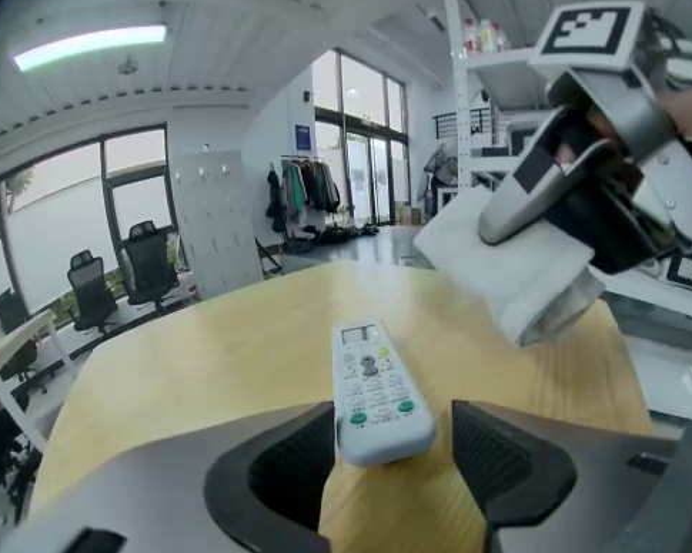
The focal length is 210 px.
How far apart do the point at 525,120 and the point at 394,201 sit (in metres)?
5.38

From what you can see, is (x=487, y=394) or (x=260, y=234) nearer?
(x=487, y=394)

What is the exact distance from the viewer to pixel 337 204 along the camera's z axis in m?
3.62

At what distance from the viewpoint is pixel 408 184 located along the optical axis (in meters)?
6.02

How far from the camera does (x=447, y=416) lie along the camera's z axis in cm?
10.3

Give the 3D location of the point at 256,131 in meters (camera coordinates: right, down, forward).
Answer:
(-1.440, -2.203, 3.020)

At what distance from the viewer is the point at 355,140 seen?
4.61 meters

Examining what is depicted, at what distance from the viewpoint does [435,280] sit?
0.35 metres

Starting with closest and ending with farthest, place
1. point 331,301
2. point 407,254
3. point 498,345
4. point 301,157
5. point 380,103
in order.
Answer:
point 498,345, point 331,301, point 407,254, point 301,157, point 380,103

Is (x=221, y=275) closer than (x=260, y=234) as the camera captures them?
Yes

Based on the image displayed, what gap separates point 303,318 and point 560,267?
267mm

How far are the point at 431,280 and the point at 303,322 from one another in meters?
0.23

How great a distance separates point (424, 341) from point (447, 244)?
0.301ft

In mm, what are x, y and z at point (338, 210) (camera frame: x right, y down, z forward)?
(-166, -1347, 4381)

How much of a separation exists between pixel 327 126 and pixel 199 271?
3.62 m

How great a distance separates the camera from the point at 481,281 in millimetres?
131

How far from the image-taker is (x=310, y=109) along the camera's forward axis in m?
3.46

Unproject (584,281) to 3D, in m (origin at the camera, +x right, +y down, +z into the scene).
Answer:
(0.148, -0.002, 0.085)

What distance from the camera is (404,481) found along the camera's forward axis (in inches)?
2.92

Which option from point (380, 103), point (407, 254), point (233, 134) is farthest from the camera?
point (380, 103)

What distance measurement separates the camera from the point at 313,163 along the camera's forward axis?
10.942ft

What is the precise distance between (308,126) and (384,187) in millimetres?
2556

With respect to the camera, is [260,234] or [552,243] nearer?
[552,243]
